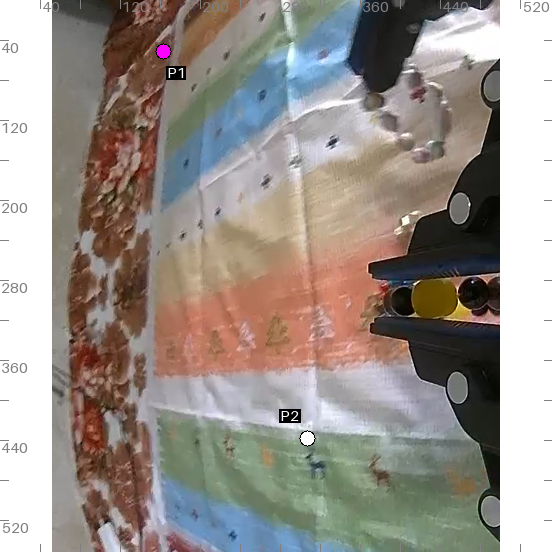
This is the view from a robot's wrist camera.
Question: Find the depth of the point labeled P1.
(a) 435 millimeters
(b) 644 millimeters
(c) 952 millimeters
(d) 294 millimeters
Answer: c

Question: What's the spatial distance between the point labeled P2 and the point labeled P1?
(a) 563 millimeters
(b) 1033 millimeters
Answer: b

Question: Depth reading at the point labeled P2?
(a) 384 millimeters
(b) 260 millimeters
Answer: a

